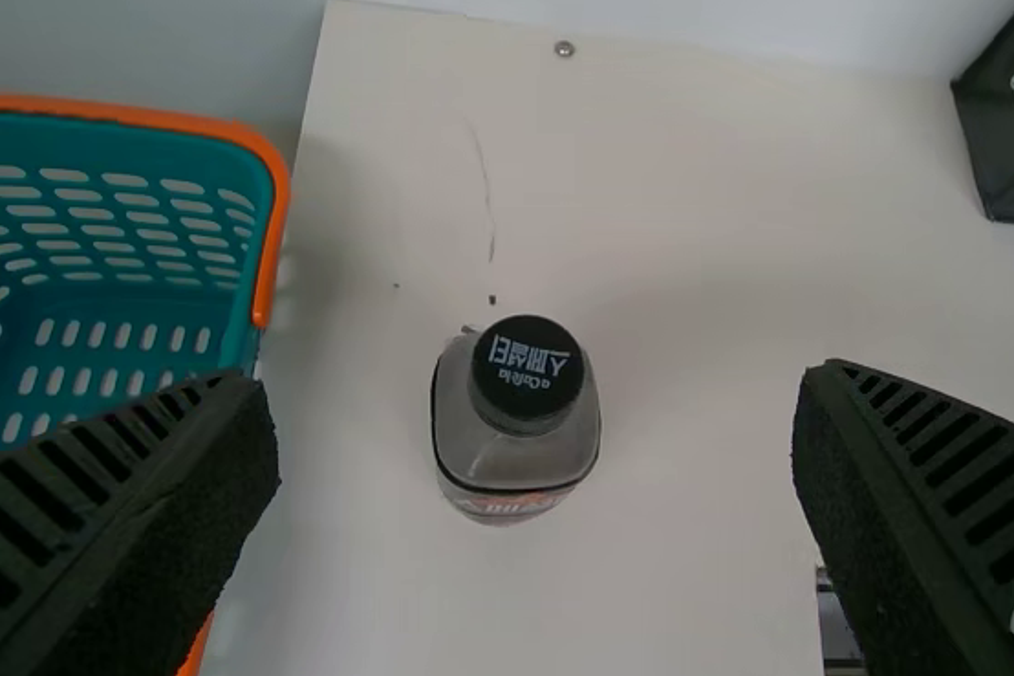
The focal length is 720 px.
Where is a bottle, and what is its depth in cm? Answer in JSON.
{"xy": [513, 398], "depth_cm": 23.6}
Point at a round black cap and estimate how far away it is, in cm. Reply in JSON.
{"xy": [529, 361], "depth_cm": 24.2}
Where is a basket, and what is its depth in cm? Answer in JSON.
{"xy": [141, 215], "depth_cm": 46.0}
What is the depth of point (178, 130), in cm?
39.6
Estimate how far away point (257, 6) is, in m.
0.500
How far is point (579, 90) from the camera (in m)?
0.504
